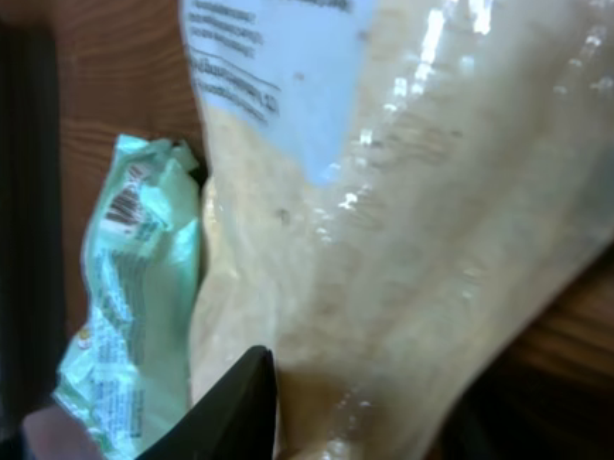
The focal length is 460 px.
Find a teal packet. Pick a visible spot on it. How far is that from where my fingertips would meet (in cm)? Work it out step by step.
Where the fingertips would meet: pixel (367, 372), depth ≈ 9.5 cm
Teal packet: pixel (122, 391), depth ≈ 16.1 cm
Forward = object depth - fingertip depth = 16.1 - 9.5 = 6.6 cm
Right of the fingertips ≈ -8.7 cm
Down from the fingertips ≈ 3.2 cm
Straight-line distance = √(forward² + right² + down²) = √(6.6² + (-8.7)² + 3.2²) = 11.4 cm
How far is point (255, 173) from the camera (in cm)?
8.6
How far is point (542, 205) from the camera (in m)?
0.064
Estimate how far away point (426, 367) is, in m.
0.076
